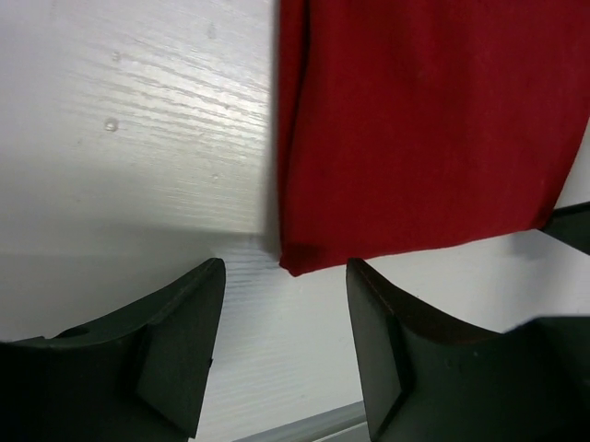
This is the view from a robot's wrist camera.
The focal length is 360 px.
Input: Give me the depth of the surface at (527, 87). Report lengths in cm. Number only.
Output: 22.3
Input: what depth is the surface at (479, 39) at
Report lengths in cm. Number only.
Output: 18.1
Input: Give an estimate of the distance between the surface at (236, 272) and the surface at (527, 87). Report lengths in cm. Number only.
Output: 21.6
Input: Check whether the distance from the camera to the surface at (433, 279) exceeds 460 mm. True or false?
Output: false
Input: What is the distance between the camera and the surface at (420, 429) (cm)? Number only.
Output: 6.8
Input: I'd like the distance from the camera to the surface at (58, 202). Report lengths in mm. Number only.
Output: 111
